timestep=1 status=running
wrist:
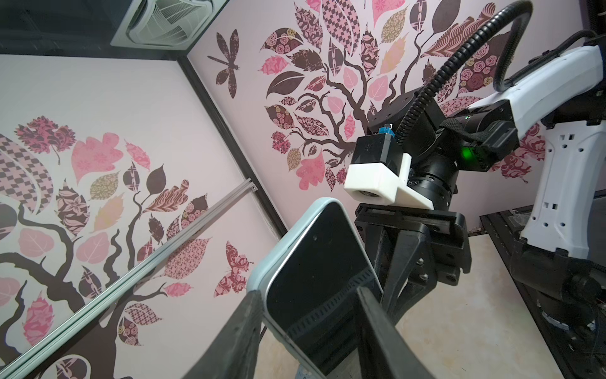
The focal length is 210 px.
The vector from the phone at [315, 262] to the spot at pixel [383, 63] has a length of 634 mm.
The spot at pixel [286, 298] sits 107 mm from the camera.
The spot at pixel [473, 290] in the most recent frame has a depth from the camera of 497 mm.
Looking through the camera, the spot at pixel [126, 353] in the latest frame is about 489 mm away.
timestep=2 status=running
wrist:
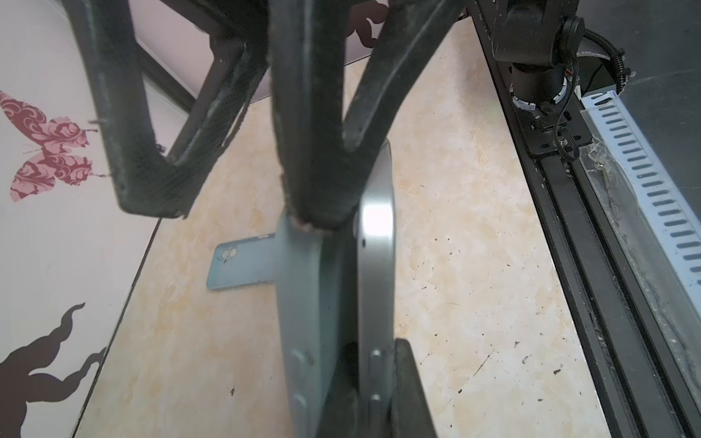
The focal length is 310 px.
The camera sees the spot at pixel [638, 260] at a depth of 289 mm.
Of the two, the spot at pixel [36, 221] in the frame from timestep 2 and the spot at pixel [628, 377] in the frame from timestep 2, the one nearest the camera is the spot at pixel [628, 377] in the frame from timestep 2.
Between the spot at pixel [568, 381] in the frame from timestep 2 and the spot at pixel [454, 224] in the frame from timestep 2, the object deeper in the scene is the spot at pixel [454, 224] in the frame from timestep 2.
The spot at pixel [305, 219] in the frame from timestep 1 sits 119 mm from the camera.
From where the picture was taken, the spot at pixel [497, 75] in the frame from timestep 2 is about 456 mm away.
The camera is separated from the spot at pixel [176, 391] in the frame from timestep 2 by 481 mm.
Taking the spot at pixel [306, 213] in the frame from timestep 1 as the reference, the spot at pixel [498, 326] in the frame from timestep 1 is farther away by 294 mm.
